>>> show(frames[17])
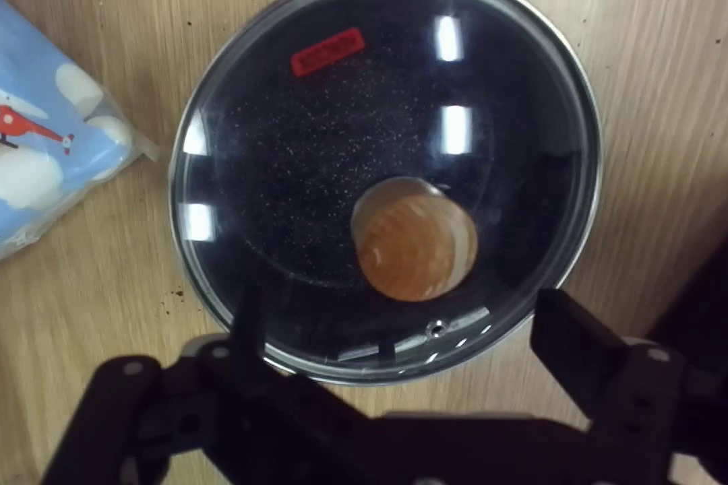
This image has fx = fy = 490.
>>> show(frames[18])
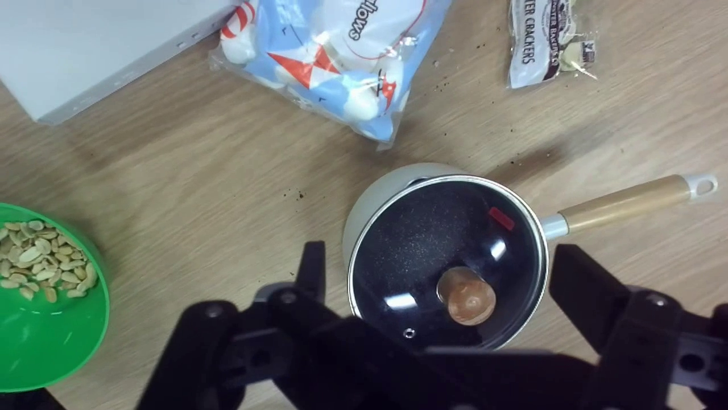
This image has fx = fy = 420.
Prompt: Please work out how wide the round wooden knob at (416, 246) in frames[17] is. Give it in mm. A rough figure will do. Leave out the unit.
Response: 41

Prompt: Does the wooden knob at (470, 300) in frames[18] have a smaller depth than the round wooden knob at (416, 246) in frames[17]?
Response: No

